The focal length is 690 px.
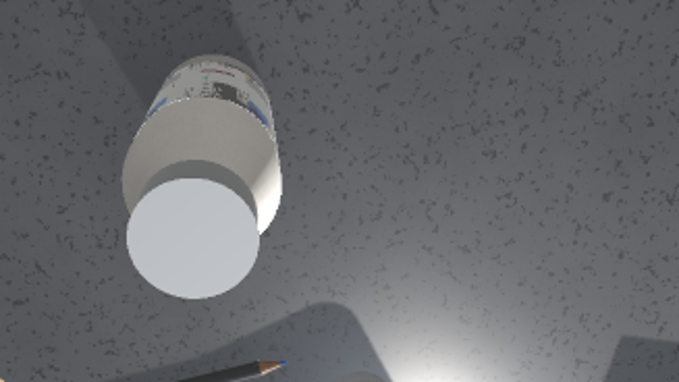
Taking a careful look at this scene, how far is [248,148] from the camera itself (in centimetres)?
17.5

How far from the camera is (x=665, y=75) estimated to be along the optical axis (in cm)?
28.3

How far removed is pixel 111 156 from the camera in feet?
0.865

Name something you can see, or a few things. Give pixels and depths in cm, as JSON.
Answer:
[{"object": "bottle", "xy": [202, 179], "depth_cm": 14.8}]

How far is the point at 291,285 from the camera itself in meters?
0.294

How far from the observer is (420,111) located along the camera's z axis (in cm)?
27.4

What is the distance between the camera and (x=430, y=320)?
12.16 inches

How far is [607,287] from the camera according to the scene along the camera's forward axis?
0.314m
